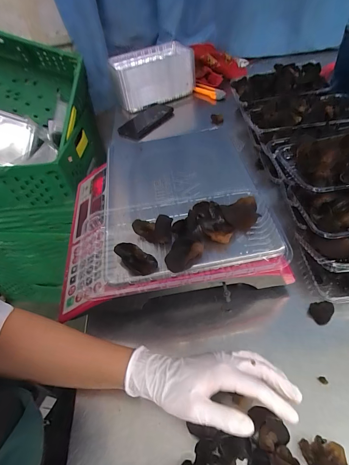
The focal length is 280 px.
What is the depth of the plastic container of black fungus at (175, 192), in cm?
42.1
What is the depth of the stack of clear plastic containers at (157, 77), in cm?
89.6
